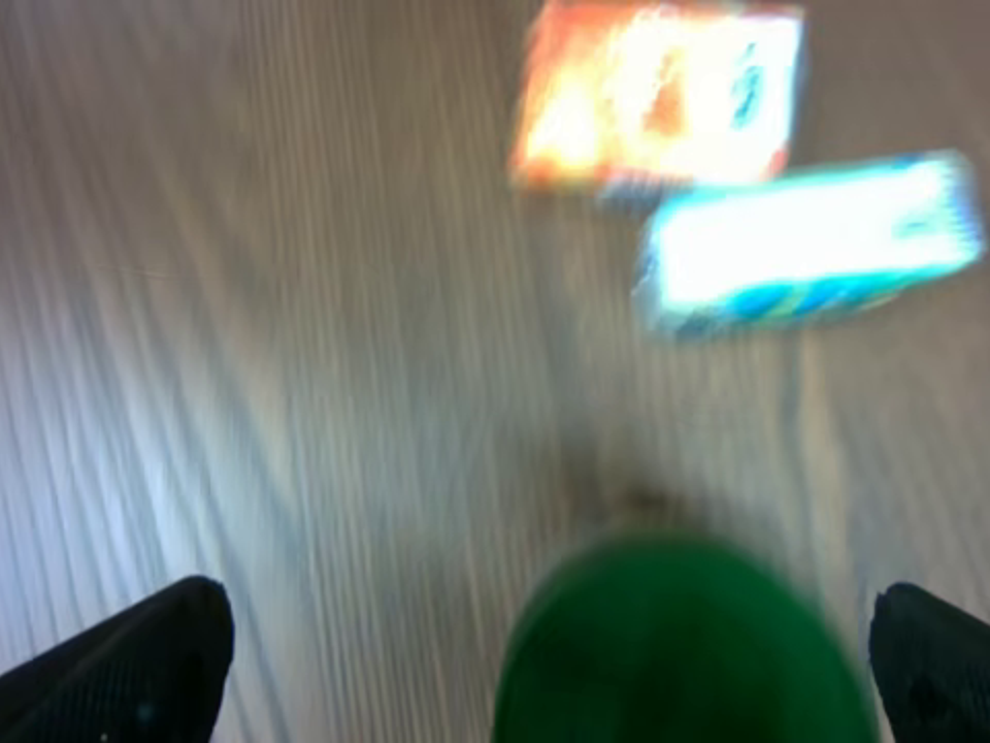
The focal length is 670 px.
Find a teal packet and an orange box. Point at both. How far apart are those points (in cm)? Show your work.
Teal packet: at (801, 248), depth ≈ 15.8 cm
Orange box: at (658, 81), depth ≈ 18.9 cm
Offset across the image ≈ 6.0 cm
Depth offset = 18.9 - 15.8 = 3.1 cm
Total distance = √(offset across the image² + depth offset²) = √(6.0² + 3.1²) = 6.8 cm
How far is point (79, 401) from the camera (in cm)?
21.5
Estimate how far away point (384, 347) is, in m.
0.212
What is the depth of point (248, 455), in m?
0.209
